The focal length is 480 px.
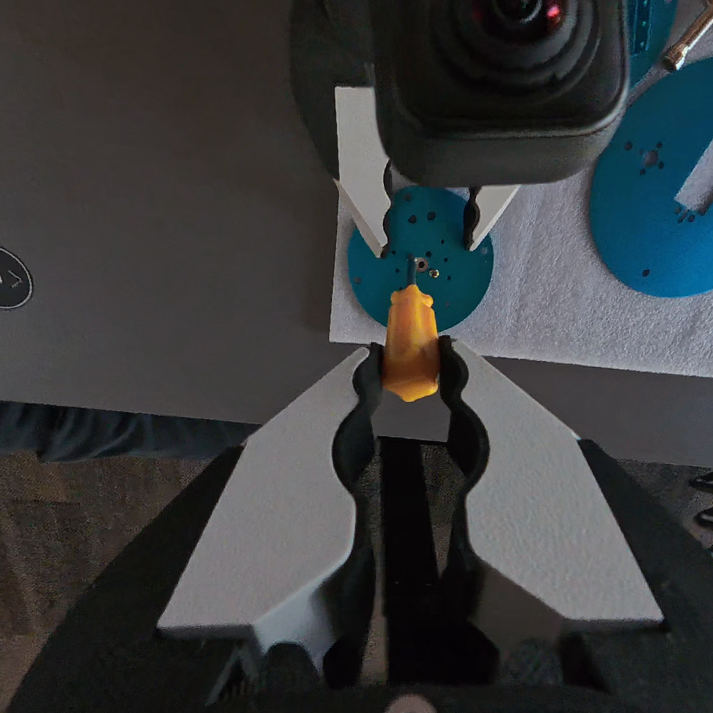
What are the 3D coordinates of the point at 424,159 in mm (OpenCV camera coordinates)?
(13, -35, 89)

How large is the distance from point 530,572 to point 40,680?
0.06 meters

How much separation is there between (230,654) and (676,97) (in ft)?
0.97

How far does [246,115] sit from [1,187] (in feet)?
0.41

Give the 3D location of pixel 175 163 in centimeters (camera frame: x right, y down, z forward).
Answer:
(-8.6, -9.4, 26.0)

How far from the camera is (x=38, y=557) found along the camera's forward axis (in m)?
1.34

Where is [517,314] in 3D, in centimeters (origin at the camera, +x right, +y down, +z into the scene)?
(9.7, -2.4, 27.9)

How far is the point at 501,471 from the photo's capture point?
0.08 m

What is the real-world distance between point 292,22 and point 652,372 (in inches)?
10.79

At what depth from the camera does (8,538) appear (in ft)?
4.31

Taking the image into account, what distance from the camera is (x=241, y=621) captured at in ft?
0.21

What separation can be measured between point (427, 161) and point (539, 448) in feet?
0.19

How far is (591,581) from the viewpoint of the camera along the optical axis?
63 mm

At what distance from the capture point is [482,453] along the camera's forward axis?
0.293ft

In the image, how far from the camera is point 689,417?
305 millimetres

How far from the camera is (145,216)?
271 mm

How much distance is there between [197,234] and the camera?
273 millimetres
